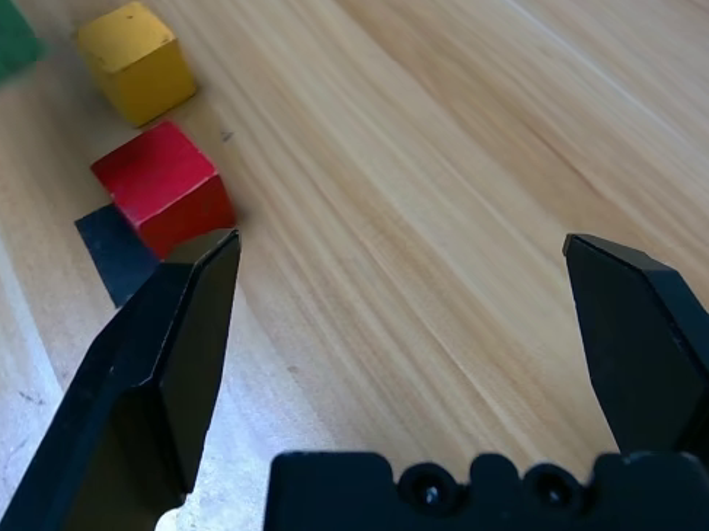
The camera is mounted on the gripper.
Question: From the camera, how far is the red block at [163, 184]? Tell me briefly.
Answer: The estimated depth of the red block at [163, 184] from the camera is 23.0 centimeters.

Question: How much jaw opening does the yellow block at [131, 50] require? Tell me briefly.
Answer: From the image, the width of the yellow block at [131, 50] is estimated at 4.6 centimeters.

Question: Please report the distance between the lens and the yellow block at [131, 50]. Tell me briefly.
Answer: The camera is separated from the yellow block at [131, 50] by 27.9 centimeters.

